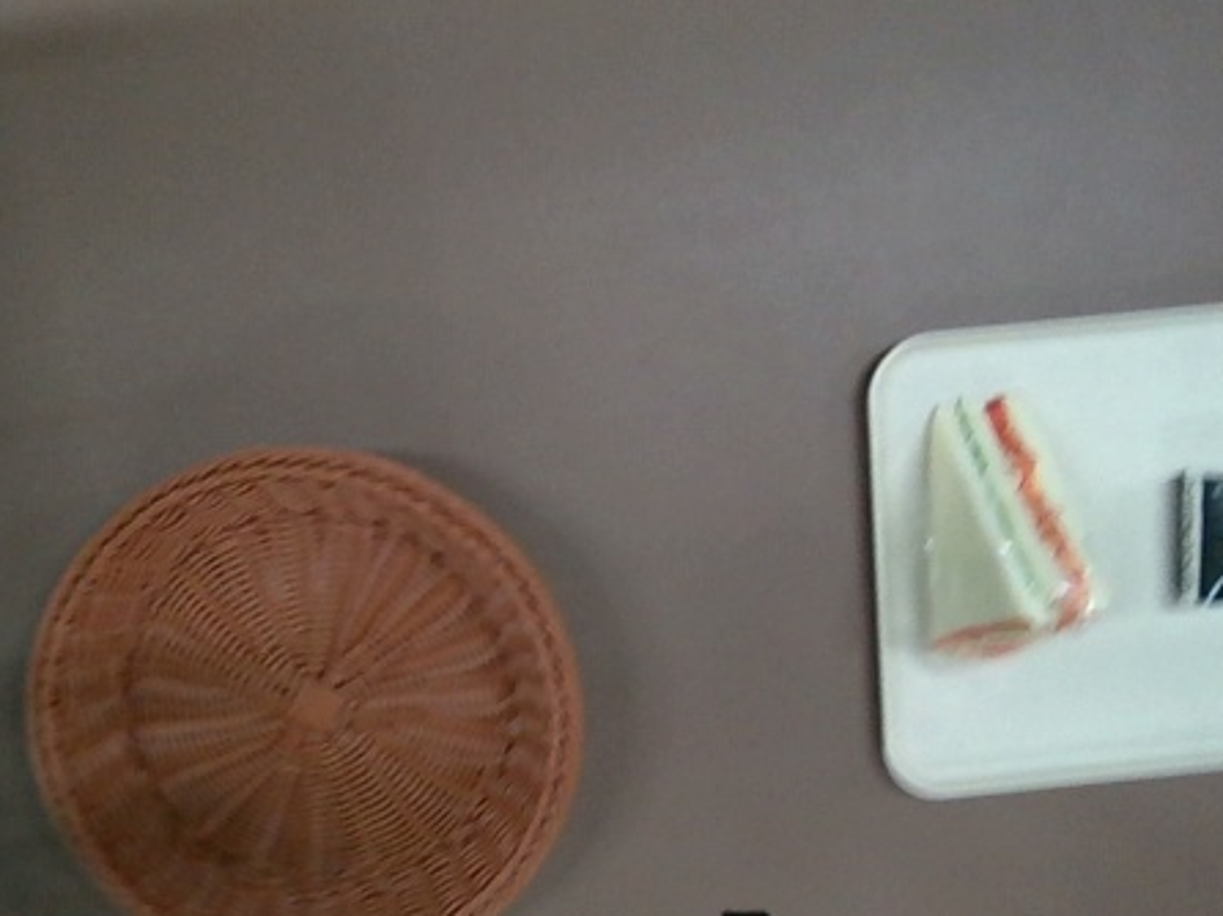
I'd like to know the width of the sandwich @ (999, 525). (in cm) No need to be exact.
8 cm.
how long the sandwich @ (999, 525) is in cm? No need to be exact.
14 cm.
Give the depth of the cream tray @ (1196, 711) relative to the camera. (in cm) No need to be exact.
63 cm.
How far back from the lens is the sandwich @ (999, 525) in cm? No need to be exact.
60 cm.
